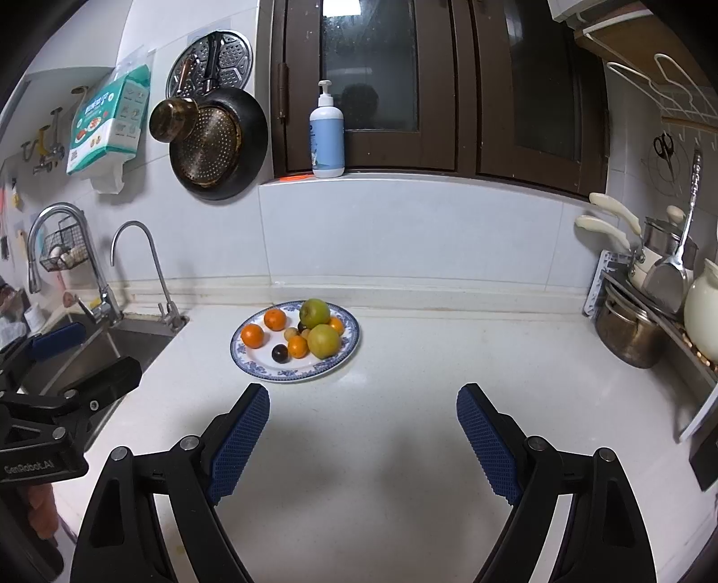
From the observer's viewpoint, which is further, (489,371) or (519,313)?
(519,313)

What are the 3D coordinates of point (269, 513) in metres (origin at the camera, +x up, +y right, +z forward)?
(-0.200, -0.092, 0.203)

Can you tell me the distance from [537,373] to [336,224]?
42.2 centimetres

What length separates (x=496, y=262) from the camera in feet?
1.58

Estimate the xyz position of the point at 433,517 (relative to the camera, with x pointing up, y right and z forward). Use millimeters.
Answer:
(-199, 66, 201)

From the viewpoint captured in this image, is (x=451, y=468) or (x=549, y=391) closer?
(x=451, y=468)

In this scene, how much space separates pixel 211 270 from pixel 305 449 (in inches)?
17.68

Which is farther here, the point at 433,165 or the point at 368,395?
the point at 433,165

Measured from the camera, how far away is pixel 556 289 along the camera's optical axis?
0.49 m

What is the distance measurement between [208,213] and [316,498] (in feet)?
1.73

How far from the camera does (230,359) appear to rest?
15.93 inches

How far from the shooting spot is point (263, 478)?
238 mm

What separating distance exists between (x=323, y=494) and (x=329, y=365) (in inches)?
7.29

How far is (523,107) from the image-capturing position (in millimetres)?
371

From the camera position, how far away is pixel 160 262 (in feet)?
1.75

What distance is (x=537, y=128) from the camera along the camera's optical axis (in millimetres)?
388

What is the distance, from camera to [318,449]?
276 mm

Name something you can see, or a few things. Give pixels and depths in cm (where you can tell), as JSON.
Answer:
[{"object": "white jug", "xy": [705, 309]}, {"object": "blue-rimmed white plate", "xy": [260, 369], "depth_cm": 37.2}]
